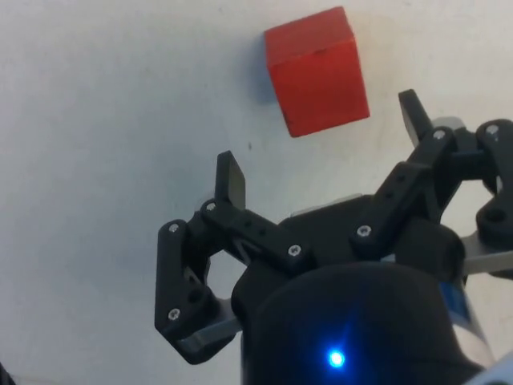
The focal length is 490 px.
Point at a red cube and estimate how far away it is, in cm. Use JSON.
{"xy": [313, 52], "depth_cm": 25.8}
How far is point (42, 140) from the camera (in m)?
0.350
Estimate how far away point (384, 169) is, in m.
0.369
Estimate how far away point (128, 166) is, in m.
0.365
